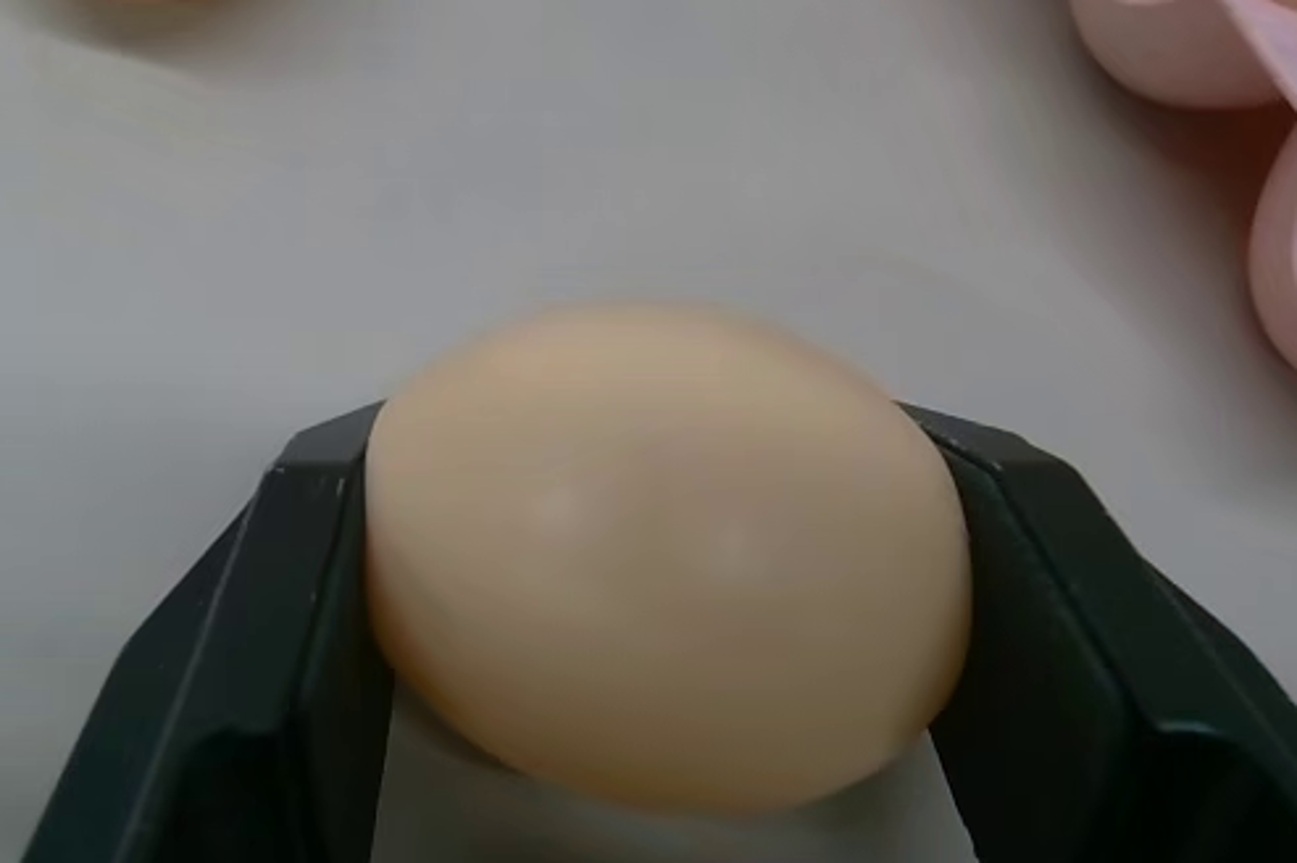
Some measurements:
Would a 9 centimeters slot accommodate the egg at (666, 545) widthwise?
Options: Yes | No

Yes

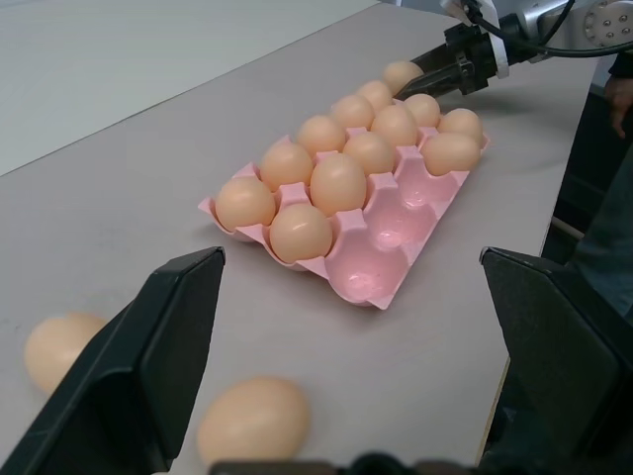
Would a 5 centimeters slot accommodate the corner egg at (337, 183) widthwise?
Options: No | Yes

Yes

